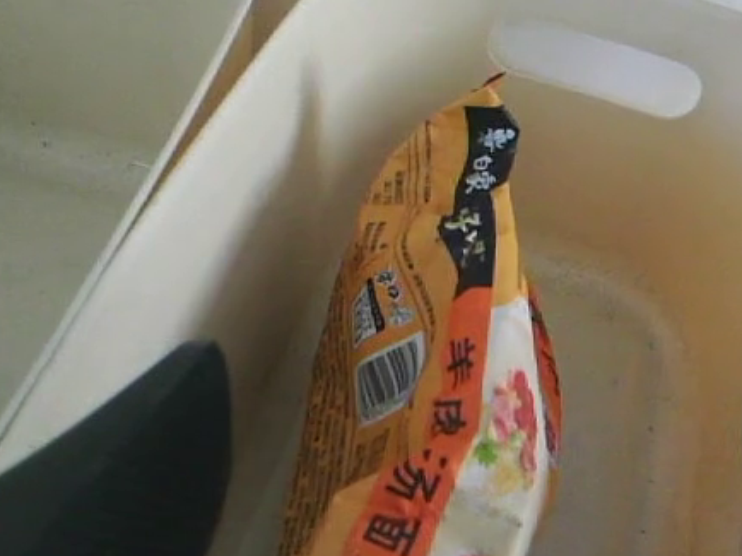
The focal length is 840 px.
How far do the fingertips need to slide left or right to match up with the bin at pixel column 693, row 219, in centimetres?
7.9 cm right

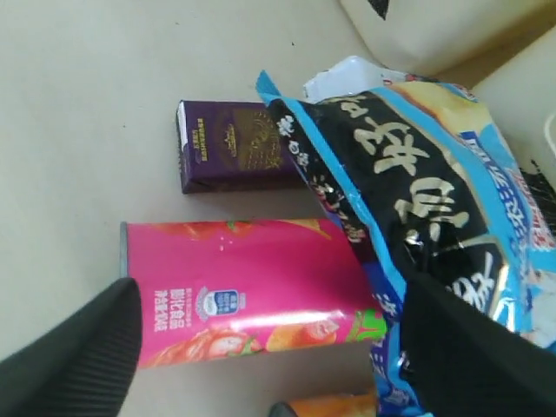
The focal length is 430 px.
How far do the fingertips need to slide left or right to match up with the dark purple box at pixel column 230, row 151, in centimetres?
2.5 cm left

